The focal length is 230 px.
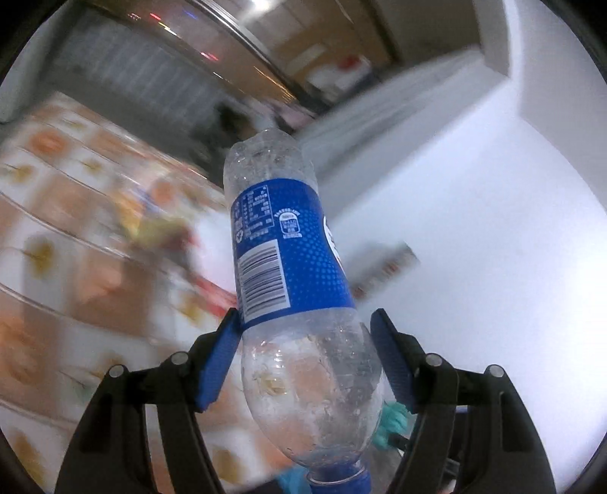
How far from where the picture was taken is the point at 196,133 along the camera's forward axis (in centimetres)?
191.8

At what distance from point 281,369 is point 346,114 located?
5.076 feet

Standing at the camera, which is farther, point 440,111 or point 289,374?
point 440,111

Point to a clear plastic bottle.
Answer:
(288, 274)

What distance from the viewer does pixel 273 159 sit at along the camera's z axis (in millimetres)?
151

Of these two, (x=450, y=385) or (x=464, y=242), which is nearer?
(x=450, y=385)

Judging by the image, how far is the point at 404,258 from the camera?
154.1 cm

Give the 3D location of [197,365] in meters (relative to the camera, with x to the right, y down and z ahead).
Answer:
(-0.042, 0.044, 0.079)

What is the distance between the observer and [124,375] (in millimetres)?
66

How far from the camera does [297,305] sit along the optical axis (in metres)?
0.105

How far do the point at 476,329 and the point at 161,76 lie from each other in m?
3.254

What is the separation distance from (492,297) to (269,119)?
80.65 inches

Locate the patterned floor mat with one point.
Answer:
(57, 228)

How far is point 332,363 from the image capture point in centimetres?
9.1

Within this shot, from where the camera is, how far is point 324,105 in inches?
66.45

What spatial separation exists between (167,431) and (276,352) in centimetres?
5.9

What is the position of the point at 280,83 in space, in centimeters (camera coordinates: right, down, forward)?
(-21.7, -172.7, 191.2)

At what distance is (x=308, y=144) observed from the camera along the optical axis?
137.7 centimetres

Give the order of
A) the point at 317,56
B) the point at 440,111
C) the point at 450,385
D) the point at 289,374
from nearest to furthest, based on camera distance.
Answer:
the point at 450,385 < the point at 289,374 < the point at 440,111 < the point at 317,56
